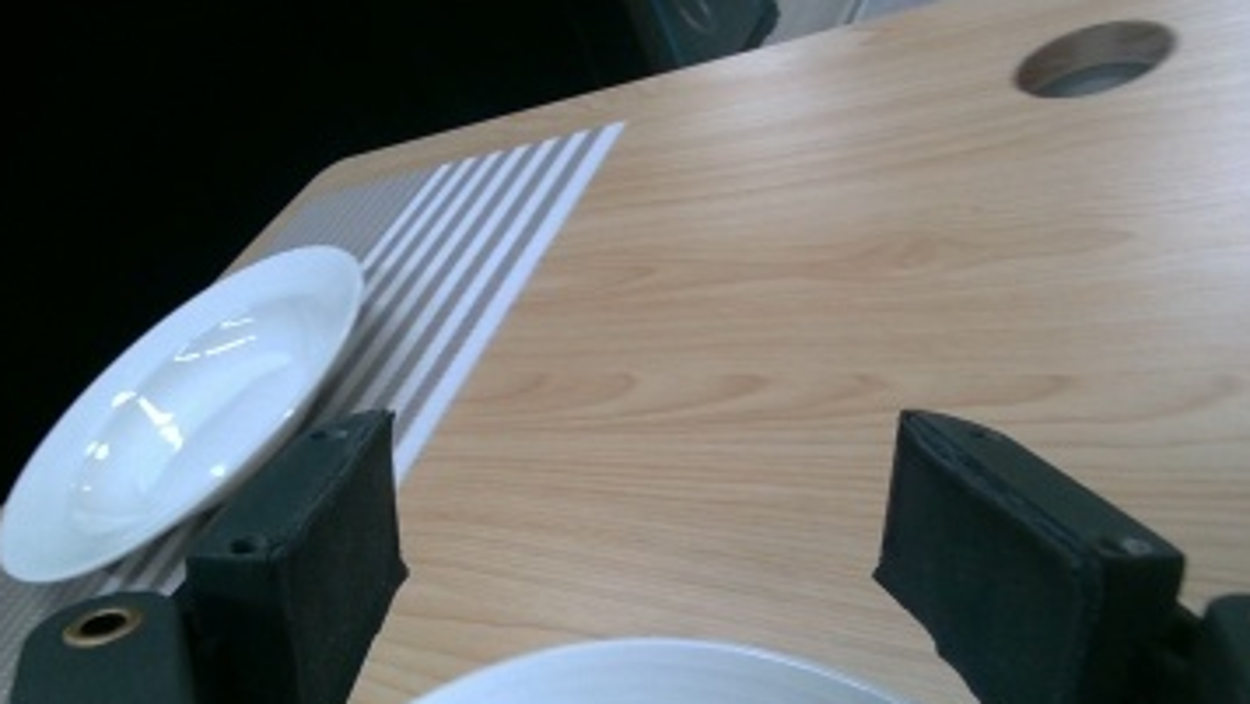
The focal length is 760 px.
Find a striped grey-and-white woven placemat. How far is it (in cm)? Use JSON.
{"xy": [449, 229], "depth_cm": 43.9}
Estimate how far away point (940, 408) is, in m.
0.210
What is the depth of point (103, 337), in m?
1.104
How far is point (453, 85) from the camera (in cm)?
146.9
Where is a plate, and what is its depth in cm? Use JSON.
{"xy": [180, 418], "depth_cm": 41.6}
